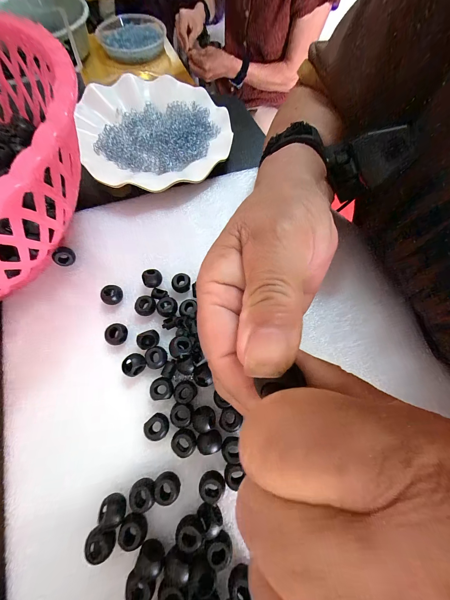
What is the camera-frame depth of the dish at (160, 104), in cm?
27.1
